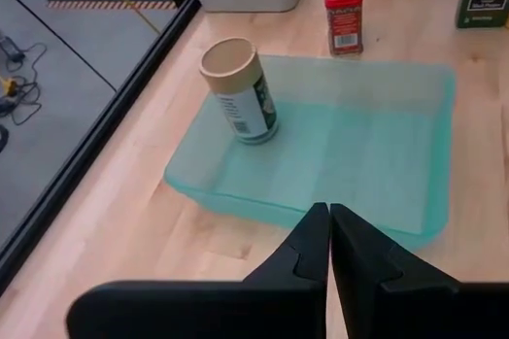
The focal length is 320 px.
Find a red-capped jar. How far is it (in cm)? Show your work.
Pixel: (348, 5)
Opposite edges: (328, 22), (361, 22)
Apparent size = 361 - 328 = 33 px
Actual size ≈ 4.3 cm
Distance from the camera = focal length · actual size / apparent size = 320 · 4.3 / 33 = 41.7 cm
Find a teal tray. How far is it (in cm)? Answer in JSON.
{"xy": [356, 152], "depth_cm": 35.6}
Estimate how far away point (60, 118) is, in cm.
176.9
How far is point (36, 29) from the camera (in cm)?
236.3
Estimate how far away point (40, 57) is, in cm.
214.1
